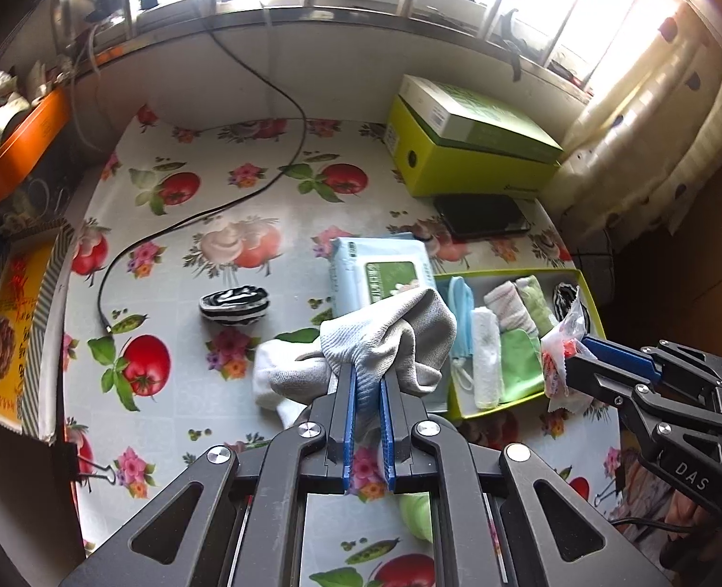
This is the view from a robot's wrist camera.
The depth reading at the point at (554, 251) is 0.418 m.
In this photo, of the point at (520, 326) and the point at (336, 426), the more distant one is the point at (520, 326).
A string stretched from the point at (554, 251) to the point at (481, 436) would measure 0.338 m.
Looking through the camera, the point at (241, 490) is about 0.062 m away.
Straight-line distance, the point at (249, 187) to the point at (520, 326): 0.385 m.
